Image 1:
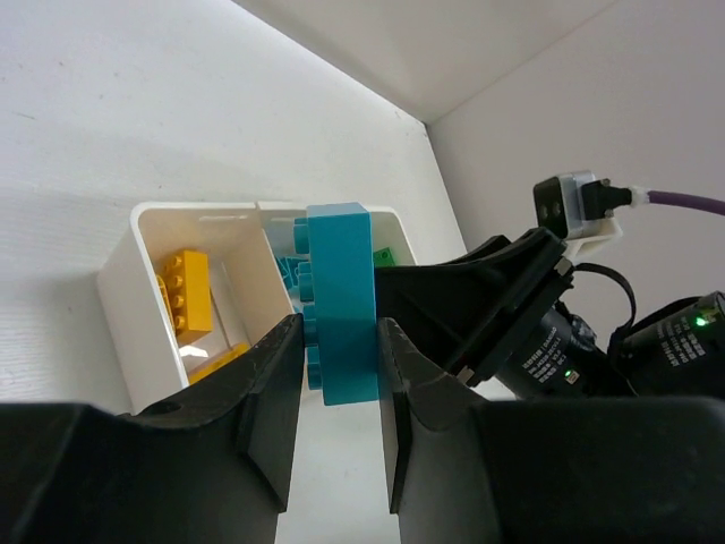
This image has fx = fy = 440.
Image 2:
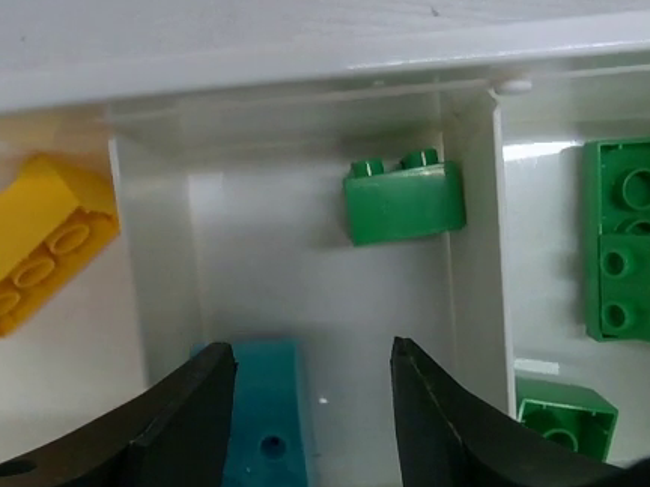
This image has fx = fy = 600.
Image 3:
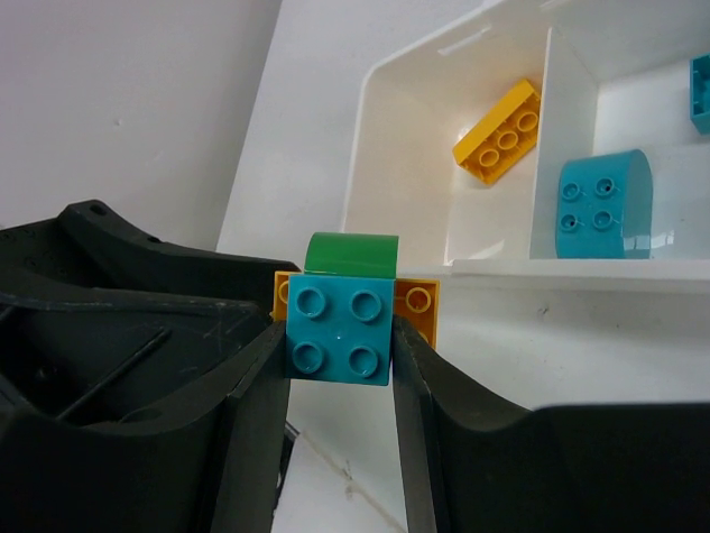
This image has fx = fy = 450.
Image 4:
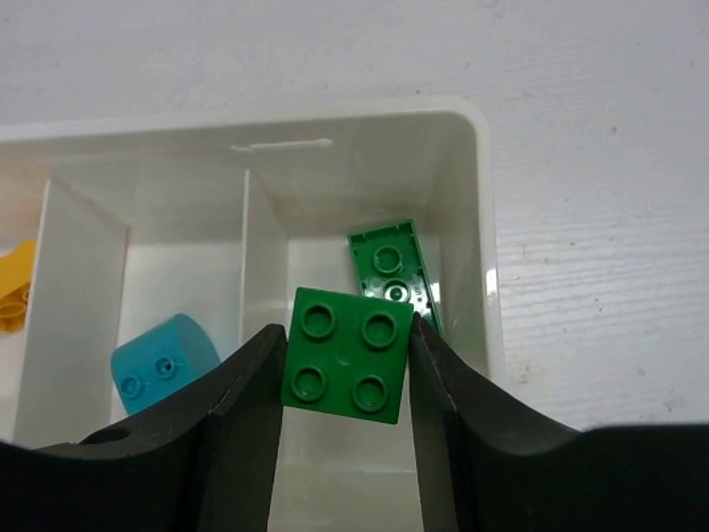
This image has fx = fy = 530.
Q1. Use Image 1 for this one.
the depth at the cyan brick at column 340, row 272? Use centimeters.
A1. 14.1 cm.

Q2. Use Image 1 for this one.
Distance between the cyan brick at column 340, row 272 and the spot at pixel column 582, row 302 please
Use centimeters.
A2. 72.4 cm.

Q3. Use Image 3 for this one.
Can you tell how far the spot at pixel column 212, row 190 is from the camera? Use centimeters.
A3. 74.3 cm.

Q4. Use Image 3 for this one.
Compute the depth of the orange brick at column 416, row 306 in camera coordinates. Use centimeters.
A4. 15.7 cm.

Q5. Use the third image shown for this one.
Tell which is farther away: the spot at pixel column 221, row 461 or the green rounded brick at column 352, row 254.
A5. The green rounded brick at column 352, row 254.

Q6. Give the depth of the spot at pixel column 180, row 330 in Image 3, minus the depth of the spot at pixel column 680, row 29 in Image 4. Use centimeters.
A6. -11.6 cm.

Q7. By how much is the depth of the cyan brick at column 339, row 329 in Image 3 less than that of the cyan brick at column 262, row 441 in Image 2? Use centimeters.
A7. 3.6 cm.

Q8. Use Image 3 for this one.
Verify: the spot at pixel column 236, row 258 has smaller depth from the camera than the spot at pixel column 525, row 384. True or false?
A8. True.

